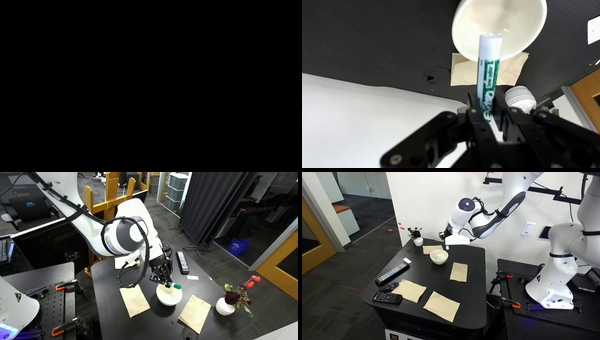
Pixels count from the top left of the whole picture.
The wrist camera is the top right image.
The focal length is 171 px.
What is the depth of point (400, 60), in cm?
36.0
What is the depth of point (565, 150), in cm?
10.4
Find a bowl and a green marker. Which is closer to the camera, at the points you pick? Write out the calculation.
Bowl: pixel (499, 25), depth ≈ 30.1 cm
Green marker: pixel (488, 77), depth ≈ 14.0 cm
Compare the depths: 14.0 < 30.1
Answer: green marker
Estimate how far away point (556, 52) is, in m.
0.39
